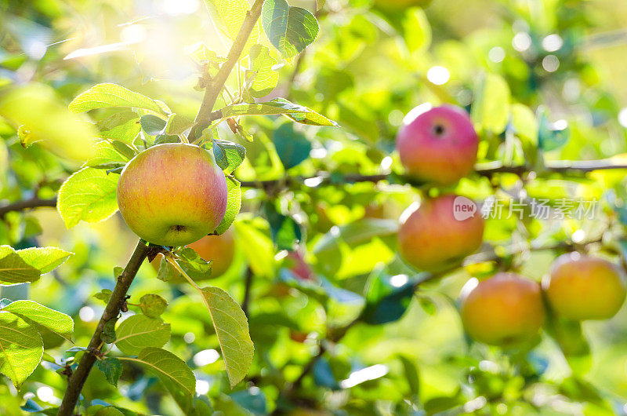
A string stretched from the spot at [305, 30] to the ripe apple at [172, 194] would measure 0.14 m.
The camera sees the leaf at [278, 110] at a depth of 0.56 m.
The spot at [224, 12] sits 0.60 m from the camera.
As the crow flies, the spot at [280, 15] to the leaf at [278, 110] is 0.07 m.
